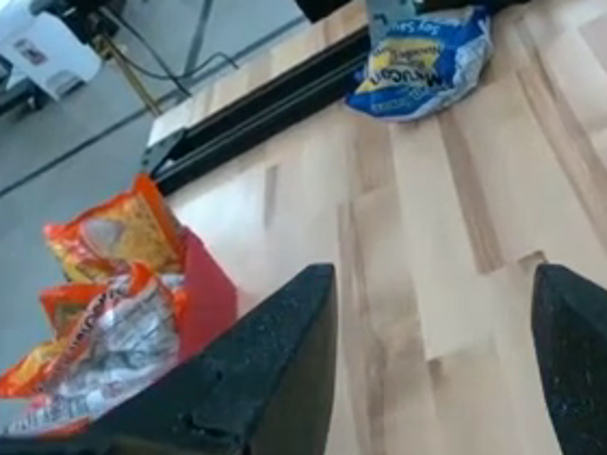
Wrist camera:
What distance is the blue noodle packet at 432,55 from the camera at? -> 59.4 cm
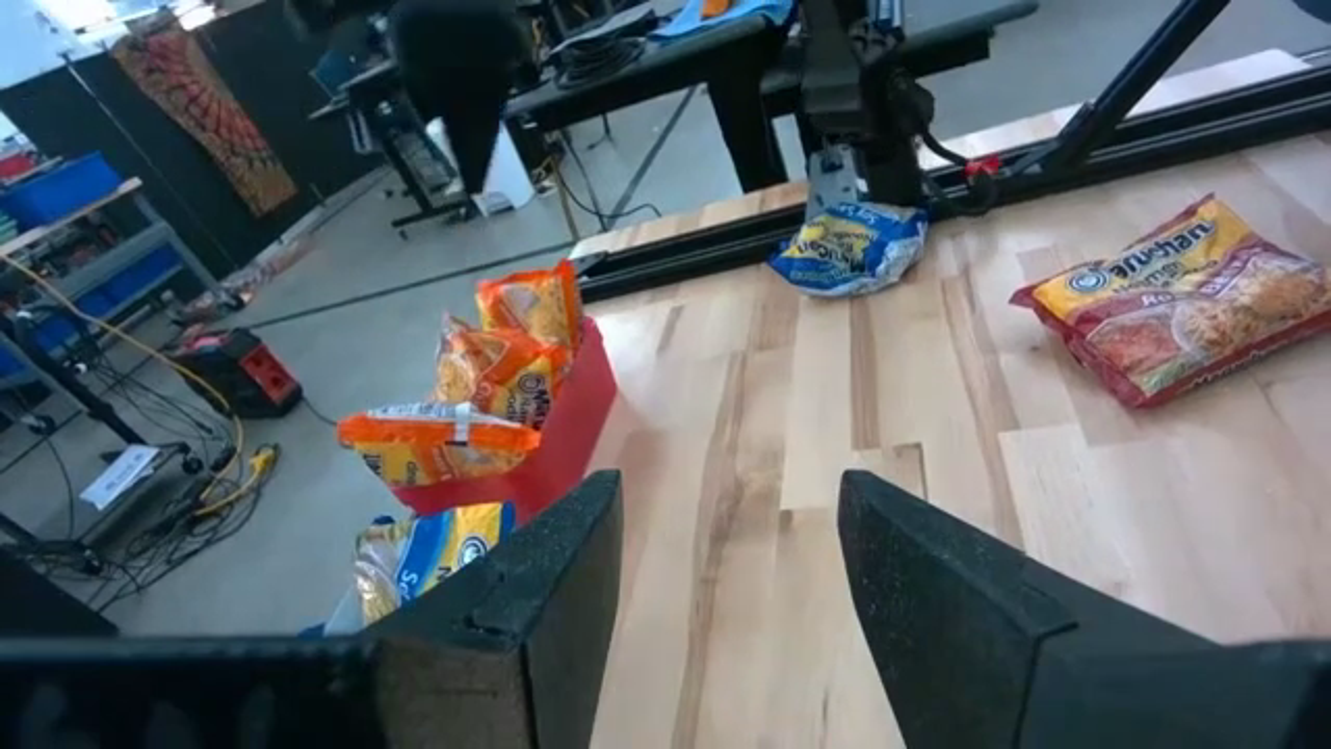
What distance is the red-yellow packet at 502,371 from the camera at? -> 50.4 cm
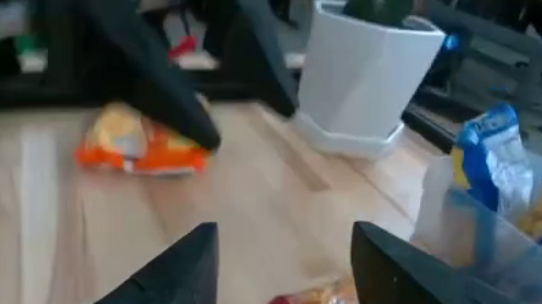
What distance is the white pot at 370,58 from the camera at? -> 41.9 cm
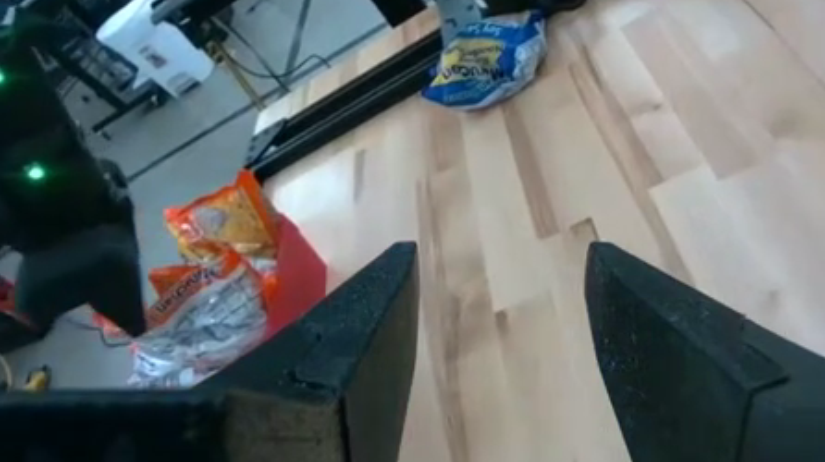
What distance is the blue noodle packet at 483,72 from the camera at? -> 58.5 cm
